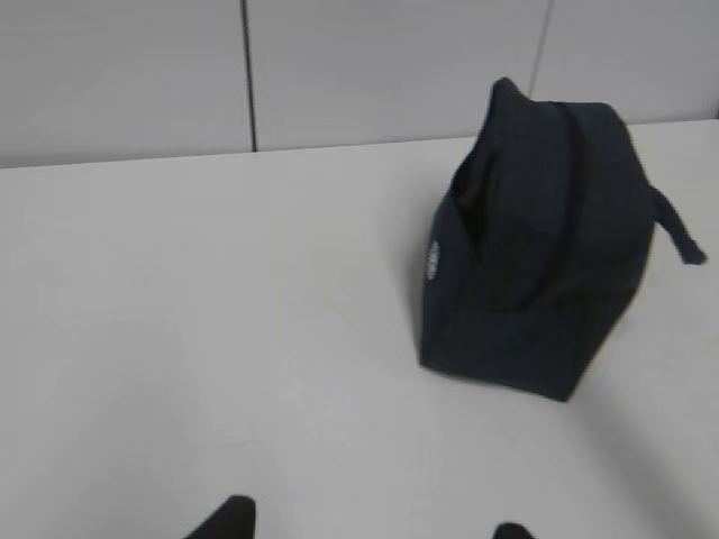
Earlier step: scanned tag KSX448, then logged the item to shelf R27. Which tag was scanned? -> KSX448
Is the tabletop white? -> Yes, it's white.
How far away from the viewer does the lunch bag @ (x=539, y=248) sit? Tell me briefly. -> Roughly 36.3 centimetres.
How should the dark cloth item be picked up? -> Gently pinch a fold of the cloth.
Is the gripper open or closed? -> The gripper is open, with its two tips well apart.
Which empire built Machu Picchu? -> The Inca Empire built Machu Picchu in the 15th century.
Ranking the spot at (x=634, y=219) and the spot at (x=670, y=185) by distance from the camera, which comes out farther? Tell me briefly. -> The spot at (x=670, y=185) is deeper.
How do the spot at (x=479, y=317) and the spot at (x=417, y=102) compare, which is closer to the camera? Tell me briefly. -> The spot at (x=479, y=317), I think.
